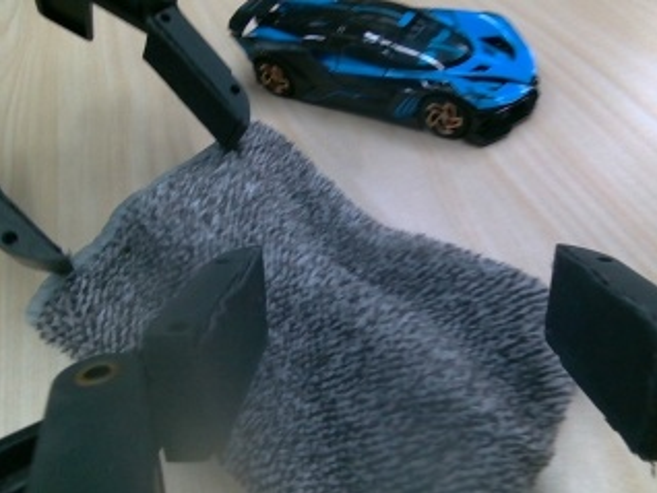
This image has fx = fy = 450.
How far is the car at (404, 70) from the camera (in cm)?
21.3
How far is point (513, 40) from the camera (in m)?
0.211
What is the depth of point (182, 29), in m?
0.134
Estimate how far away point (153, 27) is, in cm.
13.1
